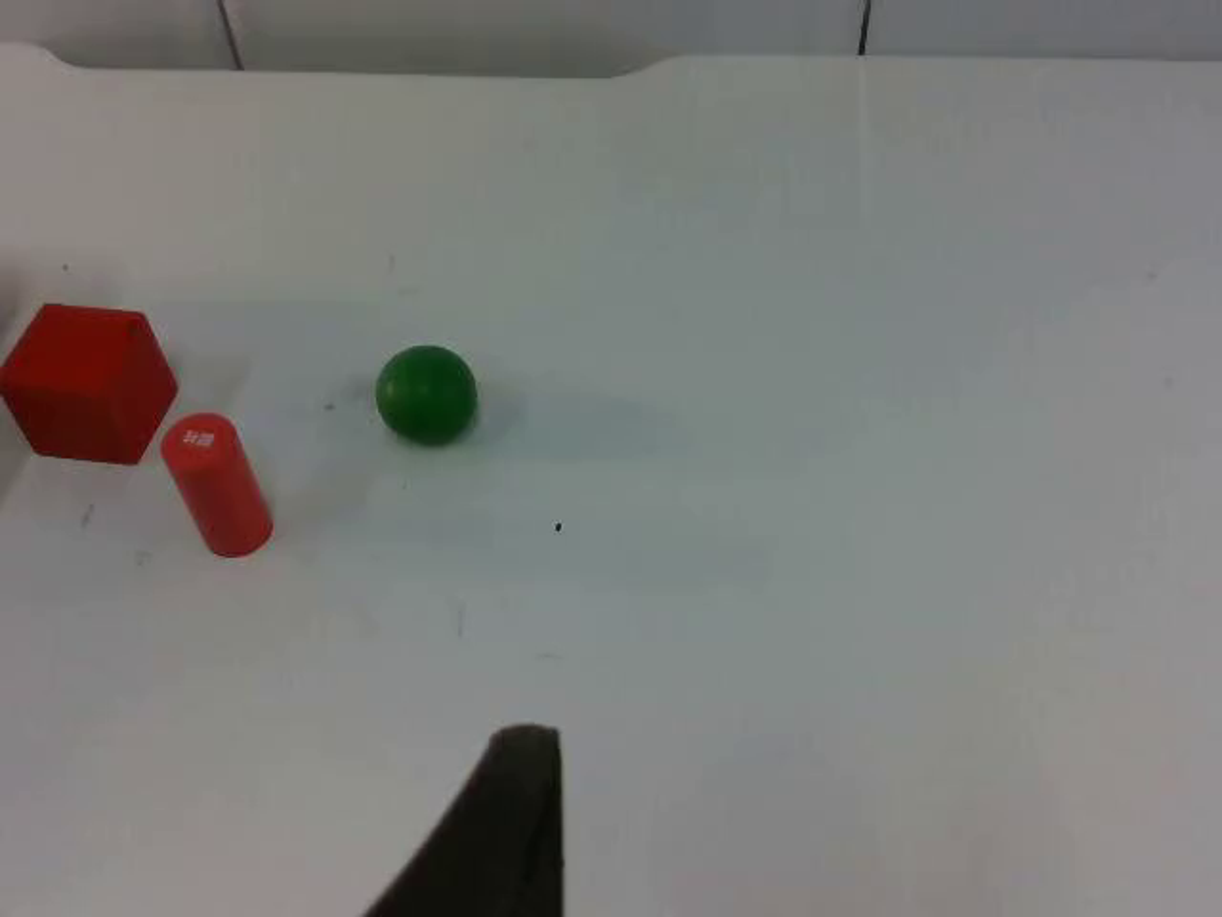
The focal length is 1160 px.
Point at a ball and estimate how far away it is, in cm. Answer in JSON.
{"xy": [426, 396], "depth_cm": 50.9}
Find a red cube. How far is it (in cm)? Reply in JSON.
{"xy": [86, 381], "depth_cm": 49.7}
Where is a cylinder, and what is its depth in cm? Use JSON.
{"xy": [201, 447], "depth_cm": 45.4}
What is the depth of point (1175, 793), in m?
0.415
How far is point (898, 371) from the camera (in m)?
0.556
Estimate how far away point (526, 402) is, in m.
0.552
